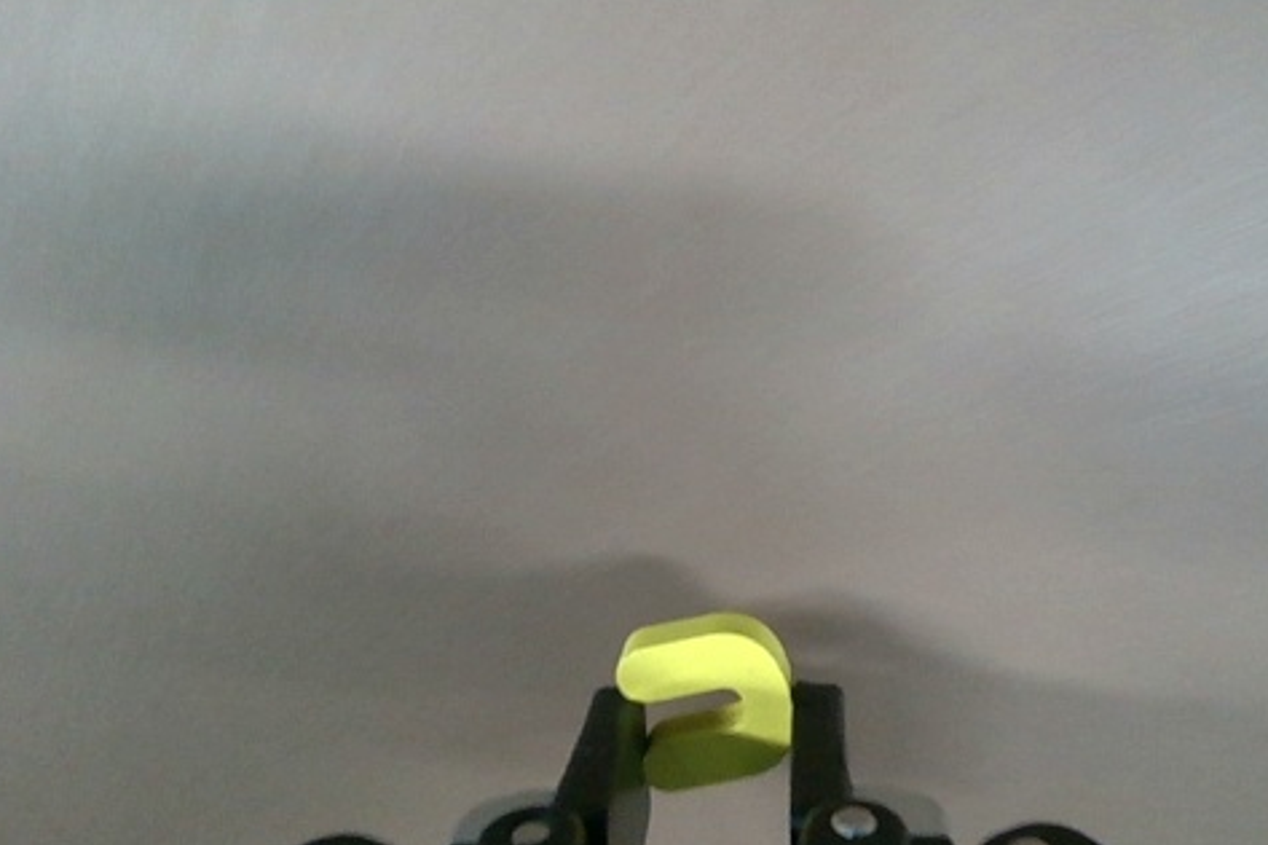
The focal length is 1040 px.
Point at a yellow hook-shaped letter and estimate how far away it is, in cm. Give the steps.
Pixel: (706, 653)
Edges: (693, 617), (723, 778)
Span in the image = sqrt((723 - 693)^2 + (778 - 617)^2) = 164 px
True span ≈ 2.4 cm
Depth = focal length * true span / span in the image = 1040 * 2.4 / 164 = 15.2 cm
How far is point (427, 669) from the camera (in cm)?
18.8
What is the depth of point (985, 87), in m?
0.175
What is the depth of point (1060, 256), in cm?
17.7
